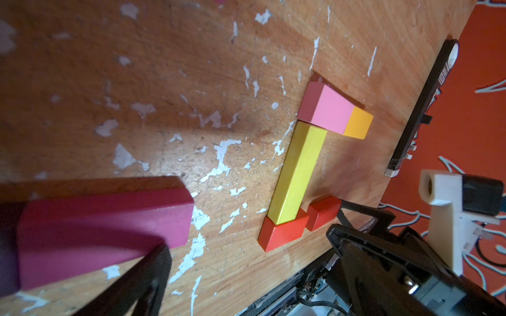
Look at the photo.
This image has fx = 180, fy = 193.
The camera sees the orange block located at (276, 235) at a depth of 17 centimetres.
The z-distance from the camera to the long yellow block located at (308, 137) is 14 centimetres.
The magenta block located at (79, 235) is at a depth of 7 centimetres.
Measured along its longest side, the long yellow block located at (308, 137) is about 9 centimetres.
